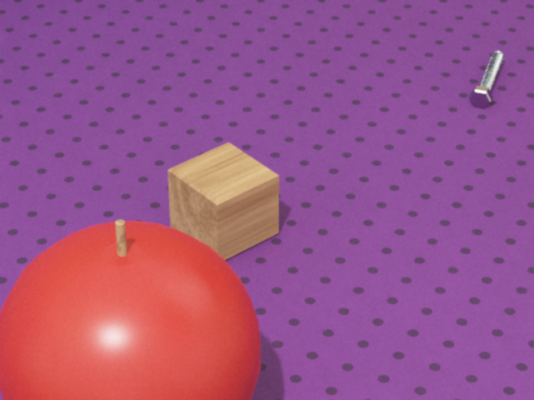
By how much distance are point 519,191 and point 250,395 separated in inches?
6.66

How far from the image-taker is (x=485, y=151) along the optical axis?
1.788ft

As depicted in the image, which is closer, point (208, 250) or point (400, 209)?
point (208, 250)

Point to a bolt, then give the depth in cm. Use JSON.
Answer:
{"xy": [486, 82], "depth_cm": 57.3}

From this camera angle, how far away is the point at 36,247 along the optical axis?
0.497 m

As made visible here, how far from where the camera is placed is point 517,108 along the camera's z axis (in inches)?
22.42

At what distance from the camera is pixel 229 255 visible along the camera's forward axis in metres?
0.489

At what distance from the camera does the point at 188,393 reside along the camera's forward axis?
373 millimetres

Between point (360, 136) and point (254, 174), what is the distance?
0.261 ft

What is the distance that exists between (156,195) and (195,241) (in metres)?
0.125

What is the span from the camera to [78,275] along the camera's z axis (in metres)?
0.379

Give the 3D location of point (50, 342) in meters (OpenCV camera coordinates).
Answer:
(-0.055, 0.036, 0.372)

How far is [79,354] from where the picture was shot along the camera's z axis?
1.209 ft

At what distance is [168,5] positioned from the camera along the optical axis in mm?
638

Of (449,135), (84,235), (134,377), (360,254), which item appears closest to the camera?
(134,377)

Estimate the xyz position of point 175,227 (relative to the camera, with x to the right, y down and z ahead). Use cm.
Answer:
(-3.1, 0.9, 50.1)

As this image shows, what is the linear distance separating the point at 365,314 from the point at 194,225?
66 mm

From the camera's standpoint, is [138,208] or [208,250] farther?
[138,208]
